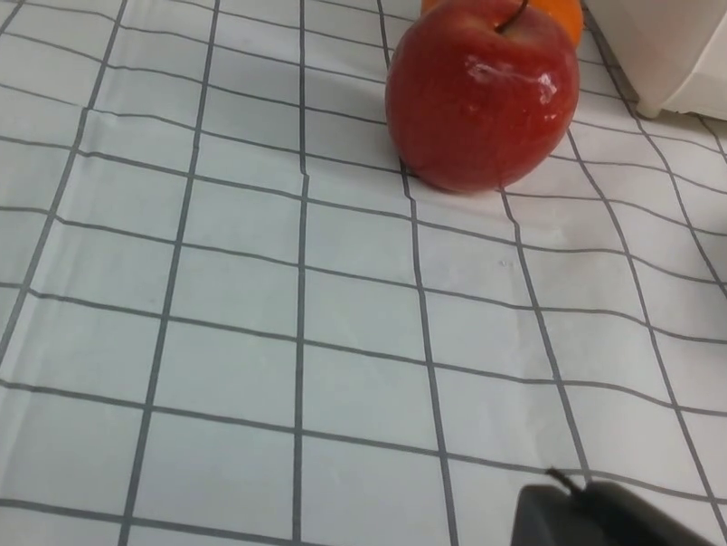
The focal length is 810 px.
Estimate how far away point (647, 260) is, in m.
0.342
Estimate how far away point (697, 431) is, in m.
0.276
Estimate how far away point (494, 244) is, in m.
0.322
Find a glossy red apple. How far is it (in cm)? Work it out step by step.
Position in the image: (482, 96)
Endpoints: (385, 96), (579, 96)
Size in pixels = 579 - 385 = 194 px
Real size ≈ 7.0 cm
Depth = focal length × real size / size in pixels = 810 × 7.0 / 194 = 29.2 cm
